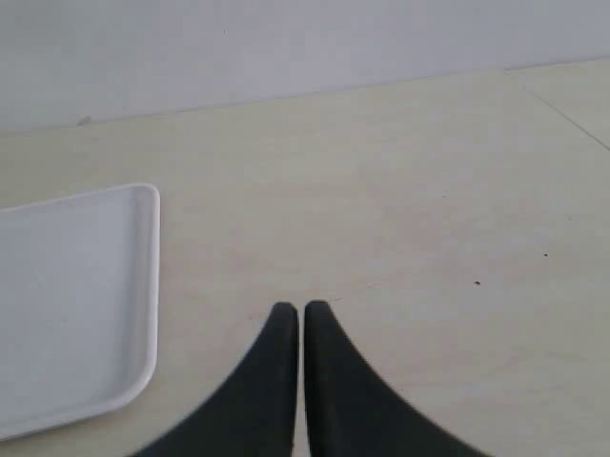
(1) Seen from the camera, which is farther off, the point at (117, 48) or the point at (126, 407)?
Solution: point at (117, 48)
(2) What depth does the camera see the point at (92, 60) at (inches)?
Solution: 23.0
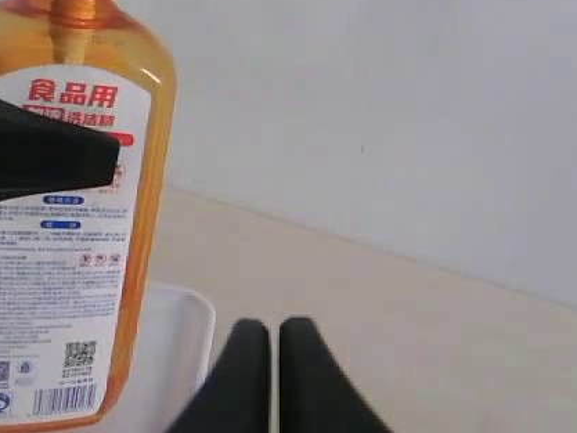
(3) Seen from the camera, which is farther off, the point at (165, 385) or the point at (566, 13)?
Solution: point at (566, 13)
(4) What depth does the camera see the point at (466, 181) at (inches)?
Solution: 25.0
